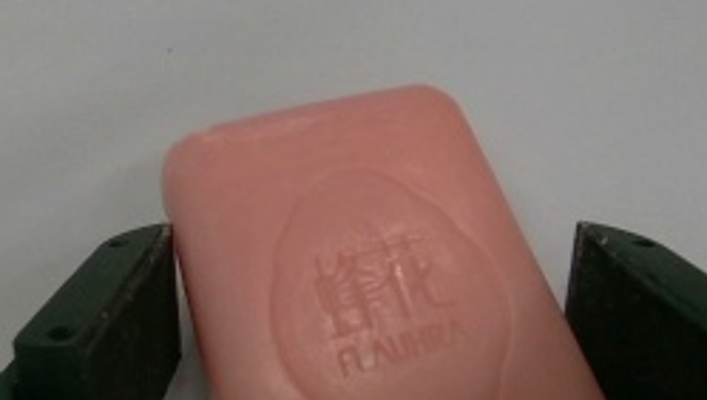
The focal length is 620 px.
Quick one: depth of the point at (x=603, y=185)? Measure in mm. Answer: Looks like 135 mm.
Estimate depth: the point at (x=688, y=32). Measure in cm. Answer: Approximately 16.0 cm.
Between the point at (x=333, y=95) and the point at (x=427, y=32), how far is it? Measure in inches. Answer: Roughly 1.2 in.
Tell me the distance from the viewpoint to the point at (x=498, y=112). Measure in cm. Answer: Looks like 14.1 cm.
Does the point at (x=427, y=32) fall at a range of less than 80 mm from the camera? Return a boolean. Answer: False
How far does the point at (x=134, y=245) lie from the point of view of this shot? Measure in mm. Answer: That's 83 mm.
